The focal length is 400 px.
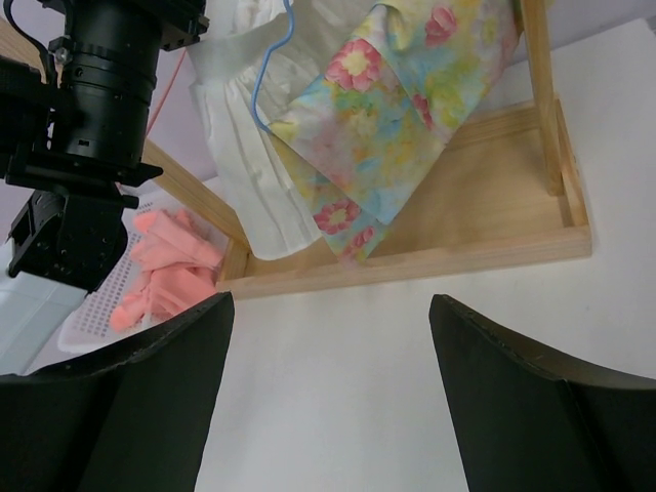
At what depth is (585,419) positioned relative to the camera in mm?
64

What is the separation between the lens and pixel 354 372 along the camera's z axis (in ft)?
1.781

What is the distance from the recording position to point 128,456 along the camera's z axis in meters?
0.080

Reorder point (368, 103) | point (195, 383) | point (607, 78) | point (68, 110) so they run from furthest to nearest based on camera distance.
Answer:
point (607, 78) → point (368, 103) → point (68, 110) → point (195, 383)

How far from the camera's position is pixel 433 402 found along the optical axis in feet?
1.584

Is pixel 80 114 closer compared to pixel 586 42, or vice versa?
pixel 80 114

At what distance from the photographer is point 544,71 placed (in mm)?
372

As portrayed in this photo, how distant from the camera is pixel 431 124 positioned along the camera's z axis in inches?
14.15

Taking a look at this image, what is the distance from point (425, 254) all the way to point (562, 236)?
0.160 meters

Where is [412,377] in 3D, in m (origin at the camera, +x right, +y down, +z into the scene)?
(0.100, 0.163, 0.503)

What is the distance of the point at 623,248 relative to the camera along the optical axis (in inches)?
17.46

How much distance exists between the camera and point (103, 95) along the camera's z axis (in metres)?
0.258

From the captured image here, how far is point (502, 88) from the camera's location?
1.960 ft

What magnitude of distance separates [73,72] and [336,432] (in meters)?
0.481

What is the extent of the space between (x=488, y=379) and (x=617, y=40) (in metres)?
0.651

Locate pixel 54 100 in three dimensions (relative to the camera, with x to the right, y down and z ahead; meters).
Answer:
(-0.171, -0.091, 0.244)

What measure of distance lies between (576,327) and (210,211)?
1.775 ft

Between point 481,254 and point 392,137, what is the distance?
229 millimetres

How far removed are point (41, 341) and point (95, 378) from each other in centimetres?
31.1

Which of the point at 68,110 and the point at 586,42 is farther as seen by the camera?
the point at 586,42

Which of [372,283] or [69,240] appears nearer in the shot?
[69,240]

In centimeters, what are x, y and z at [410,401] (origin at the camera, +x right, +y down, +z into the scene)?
(9.6, 19.0, 49.5)

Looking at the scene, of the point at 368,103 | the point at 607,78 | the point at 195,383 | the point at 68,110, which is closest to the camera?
the point at 195,383
